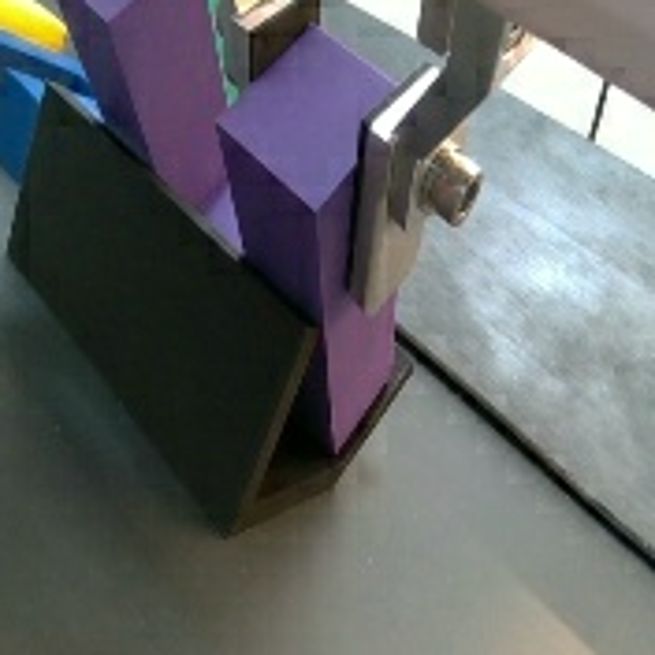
Query: What distance separates the spot at pixel <522, 381> from the camera, in cm?
Result: I'd say 35.4 cm.
Query: Depth-wise, how much farther is the spot at pixel <548, 530> than the spot at pixel <109, 400>, in cm?
Result: Approximately 10.5 cm.
Query: Distance between the spot at pixel <359, 522> and the spot at pixel <109, 400> please
[cm]
Result: Best guess: 8.4 cm.
Query: depth from camera for the spot at pixel <225, 362>
[cm]
Result: Approximately 15.0 cm.
Query: Is the spot at pixel <359, 522> nearer to the point the photo was taken from than the spot at pixel <243, 619>?
Result: No
